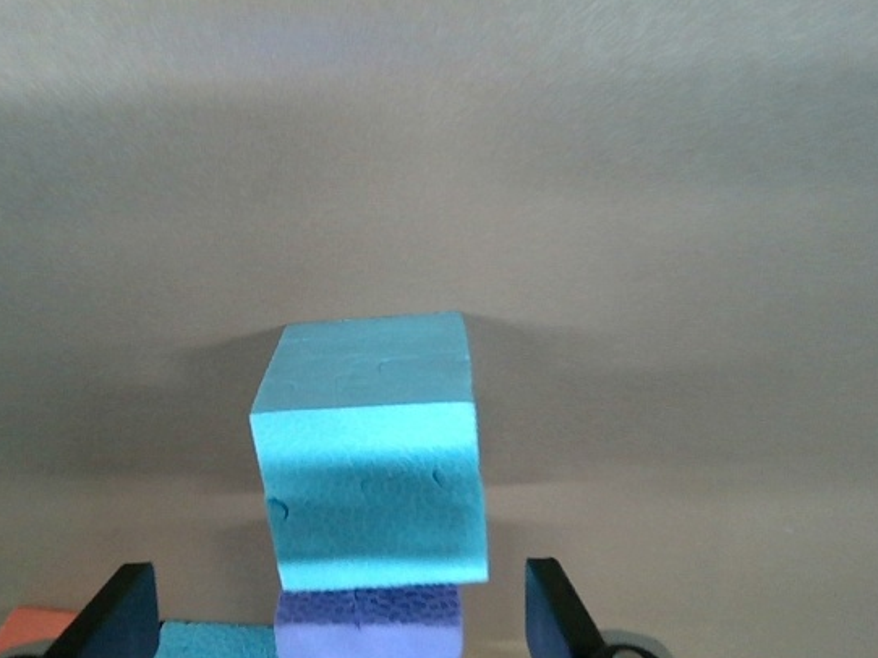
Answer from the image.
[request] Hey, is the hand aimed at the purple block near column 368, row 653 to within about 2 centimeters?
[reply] No.
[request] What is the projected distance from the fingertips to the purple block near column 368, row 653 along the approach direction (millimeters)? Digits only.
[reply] 21
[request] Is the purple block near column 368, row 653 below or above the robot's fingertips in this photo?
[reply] Below.
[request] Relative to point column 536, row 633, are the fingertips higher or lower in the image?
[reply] Higher.
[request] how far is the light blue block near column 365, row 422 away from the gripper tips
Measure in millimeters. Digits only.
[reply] 41
